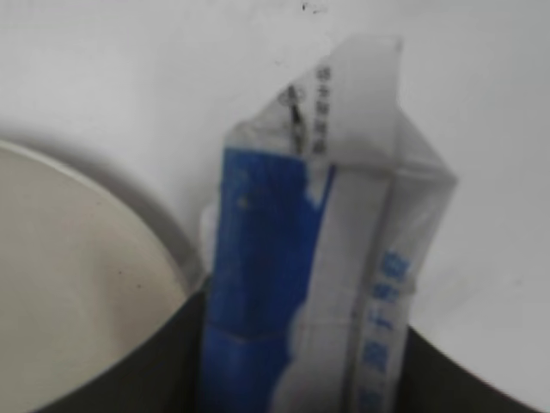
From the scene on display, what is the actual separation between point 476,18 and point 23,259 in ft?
0.829

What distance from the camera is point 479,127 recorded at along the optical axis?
0.781 feet

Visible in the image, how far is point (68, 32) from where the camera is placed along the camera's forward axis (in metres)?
0.182

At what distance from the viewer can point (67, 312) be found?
19.7cm

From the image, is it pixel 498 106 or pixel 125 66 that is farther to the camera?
pixel 498 106

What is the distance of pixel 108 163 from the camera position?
19.4 cm

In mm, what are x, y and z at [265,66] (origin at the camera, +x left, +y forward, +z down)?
(5, 204, -61)

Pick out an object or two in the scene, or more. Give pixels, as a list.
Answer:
- milk (319,249)

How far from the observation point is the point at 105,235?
0.617ft

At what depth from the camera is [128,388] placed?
67 mm

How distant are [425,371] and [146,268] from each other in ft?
0.476

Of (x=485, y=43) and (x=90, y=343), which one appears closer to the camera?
(x=90, y=343)

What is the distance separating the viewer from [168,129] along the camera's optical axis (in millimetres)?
198

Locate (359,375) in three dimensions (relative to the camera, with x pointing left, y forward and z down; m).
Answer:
(-0.017, 0.088, 0.038)

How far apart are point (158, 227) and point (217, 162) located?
0.140ft

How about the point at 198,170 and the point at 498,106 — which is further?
the point at 498,106

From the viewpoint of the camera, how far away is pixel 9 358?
0.191 metres

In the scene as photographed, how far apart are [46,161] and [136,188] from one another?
4.0 cm
